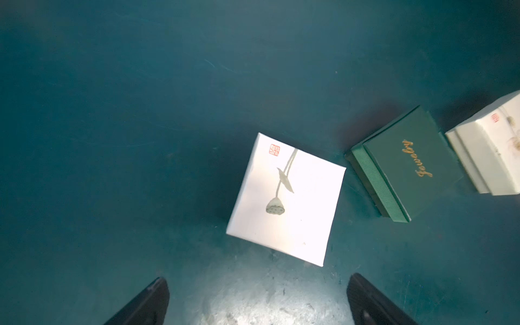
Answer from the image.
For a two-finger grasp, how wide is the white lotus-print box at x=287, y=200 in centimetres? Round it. 9 cm
